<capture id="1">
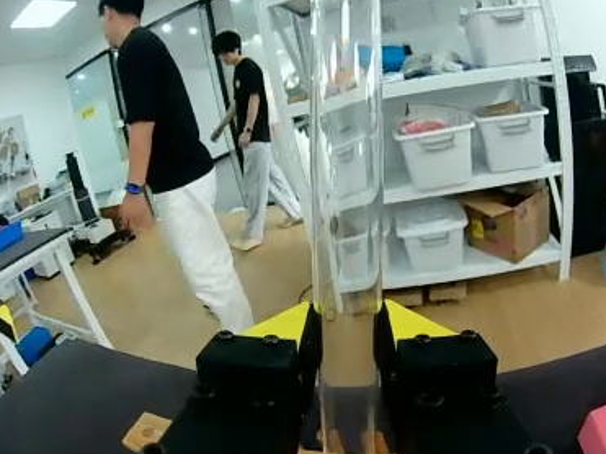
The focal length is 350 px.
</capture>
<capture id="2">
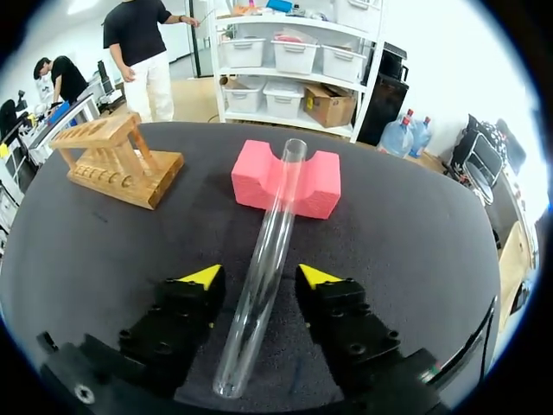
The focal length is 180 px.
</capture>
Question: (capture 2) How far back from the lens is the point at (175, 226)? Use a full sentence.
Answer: From where the picture was taken, the point at (175, 226) is about 143 millimeters away.

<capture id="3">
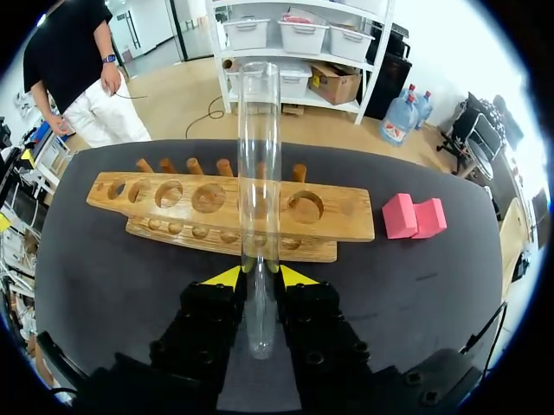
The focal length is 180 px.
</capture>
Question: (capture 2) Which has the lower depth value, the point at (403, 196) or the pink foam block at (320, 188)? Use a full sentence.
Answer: Comparing the point at (403, 196) and the pink foam block at (320, 188), the smaller distance from the camera belongs to the pink foam block at (320, 188).

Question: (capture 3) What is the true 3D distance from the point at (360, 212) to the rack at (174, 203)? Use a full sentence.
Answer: The segment joining the point at (360, 212) and the rack at (174, 203) has a length of 120 millimeters.

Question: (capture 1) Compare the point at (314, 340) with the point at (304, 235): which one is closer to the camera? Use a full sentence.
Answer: The point at (314, 340) and the point at (304, 235) differ in depth, and the closer of them is the point at (314, 340).

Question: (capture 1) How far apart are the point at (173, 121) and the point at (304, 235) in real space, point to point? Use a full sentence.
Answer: From the point at (173, 121) to the point at (304, 235) it is 1695 millimeters.

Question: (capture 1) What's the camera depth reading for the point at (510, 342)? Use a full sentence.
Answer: Looking through the camera, the point at (510, 342) is about 1123 millimeters away.

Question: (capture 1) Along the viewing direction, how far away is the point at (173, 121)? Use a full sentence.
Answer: The point at (173, 121) appears at a camera distance of 1139 millimeters.

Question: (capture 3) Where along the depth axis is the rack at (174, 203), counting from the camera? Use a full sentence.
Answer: The rack at (174, 203) lies at roughly 111 millimeters from the camera.

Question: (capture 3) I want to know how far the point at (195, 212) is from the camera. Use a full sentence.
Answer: The point at (195, 212) is at a depth of 106 millimeters.

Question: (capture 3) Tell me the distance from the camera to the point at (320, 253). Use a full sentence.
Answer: The distance between the lens and the point at (320, 253) is 161 millimeters.

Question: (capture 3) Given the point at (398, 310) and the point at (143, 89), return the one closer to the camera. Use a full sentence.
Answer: In the depth comparison of the point at (398, 310) and the point at (143, 89), the closer one is the point at (398, 310).

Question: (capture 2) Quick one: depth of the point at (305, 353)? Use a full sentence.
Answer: The point at (305, 353) lies at roughly 88 millimeters from the camera.

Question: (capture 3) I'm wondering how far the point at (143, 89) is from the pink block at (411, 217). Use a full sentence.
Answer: Measured point to point, the pink block at (411, 217) and the point at (143, 89) are 3261 millimeters apart.

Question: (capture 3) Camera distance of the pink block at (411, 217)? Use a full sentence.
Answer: From the lens, the pink block at (411, 217) is about 152 millimeters away.

